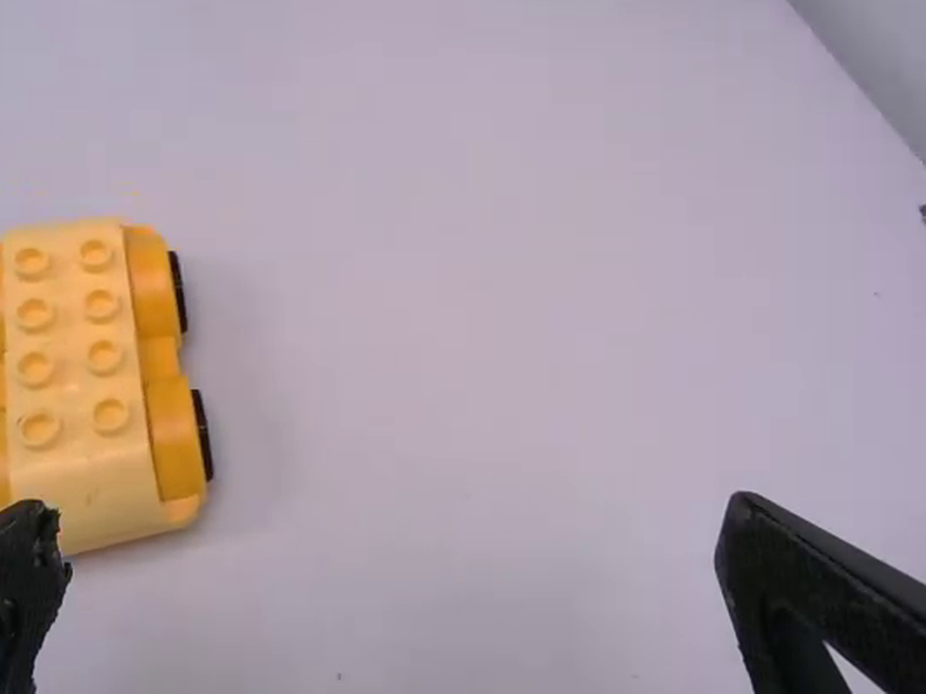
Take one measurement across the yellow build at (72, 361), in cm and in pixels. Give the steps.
Actual span ≈ 8.6 cm
Edges: (57, 225), (93, 547)
Apparent span = √((93 - 57)² + (547 - 225)²) = 324 px
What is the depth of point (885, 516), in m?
0.241
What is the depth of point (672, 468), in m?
0.234
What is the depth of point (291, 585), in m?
0.192
